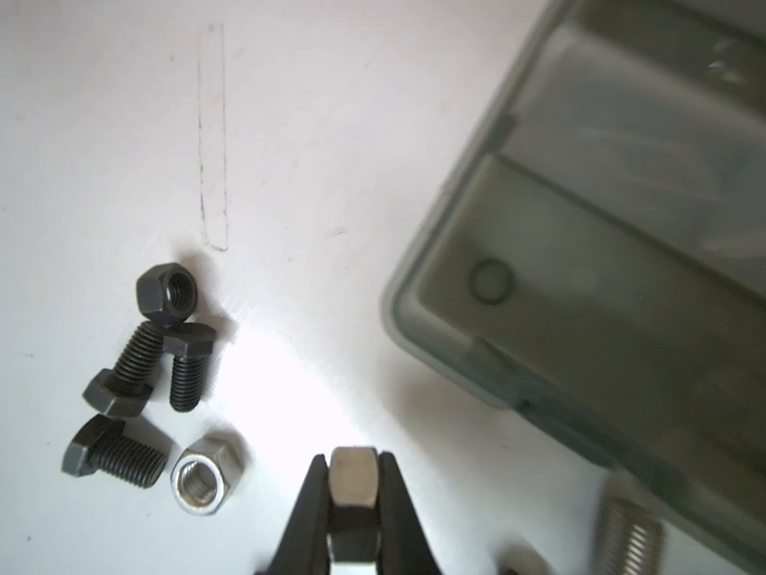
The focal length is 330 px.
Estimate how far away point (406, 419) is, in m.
0.128
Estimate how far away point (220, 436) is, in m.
0.143
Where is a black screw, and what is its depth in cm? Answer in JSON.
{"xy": [100, 448], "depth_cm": 13.3}
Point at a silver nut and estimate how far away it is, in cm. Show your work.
Location: (207, 469)
Edge pixels: (179, 457), (228, 492)
Size in pixels = √((228 - 179)² + (492 - 457)²) = 60 px
Real size ≈ 2.4 cm
Depth = focal length · real size / size in pixels = 330 · 2.4 / 60 = 13.2 cm
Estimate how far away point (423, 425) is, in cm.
12.7
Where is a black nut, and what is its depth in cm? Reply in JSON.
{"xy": [168, 296], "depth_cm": 12.6}
